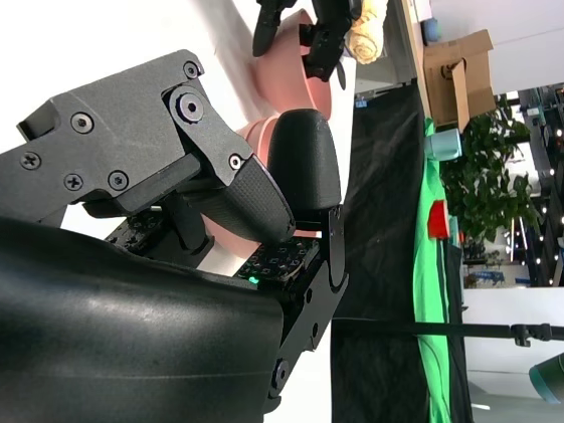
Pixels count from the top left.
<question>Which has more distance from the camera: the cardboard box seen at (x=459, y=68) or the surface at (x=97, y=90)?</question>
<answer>cardboard box seen at (x=459, y=68)</answer>
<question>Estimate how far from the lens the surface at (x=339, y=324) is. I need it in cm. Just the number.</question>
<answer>87.5</answer>
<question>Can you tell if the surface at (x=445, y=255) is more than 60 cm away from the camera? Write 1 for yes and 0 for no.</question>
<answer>1</answer>
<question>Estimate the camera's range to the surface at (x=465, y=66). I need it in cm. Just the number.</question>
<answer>171.7</answer>
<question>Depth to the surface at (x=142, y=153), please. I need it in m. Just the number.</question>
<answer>0.078</answer>
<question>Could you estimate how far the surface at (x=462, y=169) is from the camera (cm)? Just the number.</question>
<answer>316.8</answer>
